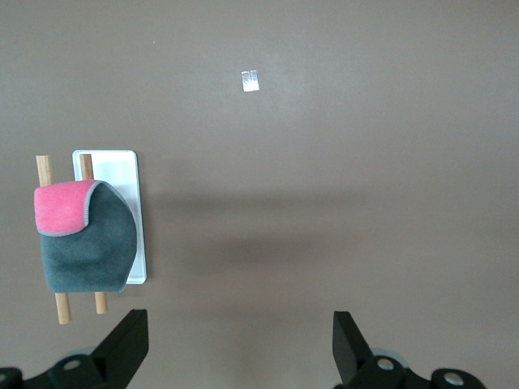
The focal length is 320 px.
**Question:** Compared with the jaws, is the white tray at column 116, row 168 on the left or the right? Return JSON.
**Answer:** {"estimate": "left"}

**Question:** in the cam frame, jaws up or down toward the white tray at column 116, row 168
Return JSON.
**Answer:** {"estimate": "up"}

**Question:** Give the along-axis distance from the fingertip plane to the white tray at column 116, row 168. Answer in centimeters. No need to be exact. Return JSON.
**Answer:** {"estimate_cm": 36}

